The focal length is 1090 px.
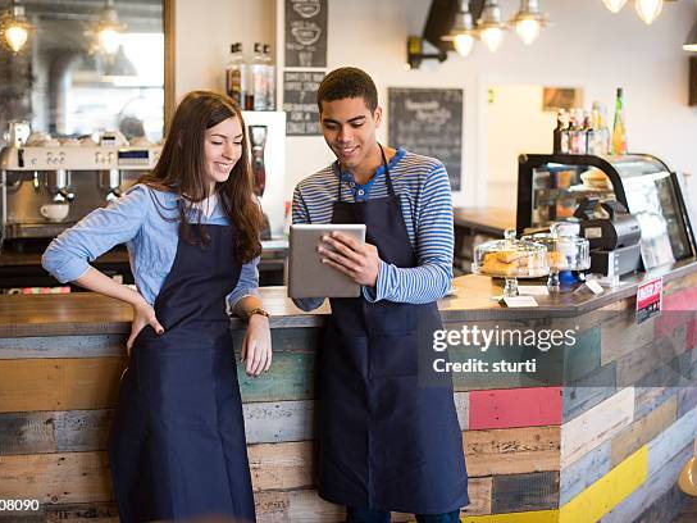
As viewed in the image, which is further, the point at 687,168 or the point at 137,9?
the point at 687,168

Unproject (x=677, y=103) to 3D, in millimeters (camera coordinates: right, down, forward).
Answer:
(2704, -1302, 8964)

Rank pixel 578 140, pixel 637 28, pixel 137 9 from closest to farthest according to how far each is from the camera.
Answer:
pixel 578 140 → pixel 137 9 → pixel 637 28

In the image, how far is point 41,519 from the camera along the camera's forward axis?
2.90m

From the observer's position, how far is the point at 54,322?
2825mm

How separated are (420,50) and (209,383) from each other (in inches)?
219

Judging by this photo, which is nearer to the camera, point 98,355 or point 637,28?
point 98,355

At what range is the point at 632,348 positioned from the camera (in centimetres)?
378

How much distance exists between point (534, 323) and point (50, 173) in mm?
3576

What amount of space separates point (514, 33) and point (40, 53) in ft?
11.5

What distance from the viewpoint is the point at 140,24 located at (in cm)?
717

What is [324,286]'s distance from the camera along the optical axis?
2596 mm

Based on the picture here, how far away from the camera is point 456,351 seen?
3139 mm

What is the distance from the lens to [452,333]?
315 centimetres

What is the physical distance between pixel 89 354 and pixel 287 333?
54 centimetres

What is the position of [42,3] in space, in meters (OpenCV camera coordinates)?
(-1.95, -1.64, 6.94)

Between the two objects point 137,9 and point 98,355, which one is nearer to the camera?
point 98,355

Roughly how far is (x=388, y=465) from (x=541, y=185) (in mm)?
2307

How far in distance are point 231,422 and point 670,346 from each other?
6.82ft

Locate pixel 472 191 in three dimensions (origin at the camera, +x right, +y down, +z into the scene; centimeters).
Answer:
(94, -53, 828)

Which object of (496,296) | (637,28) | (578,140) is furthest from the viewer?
(637,28)

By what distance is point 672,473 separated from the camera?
423 centimetres

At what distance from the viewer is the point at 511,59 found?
8306 millimetres
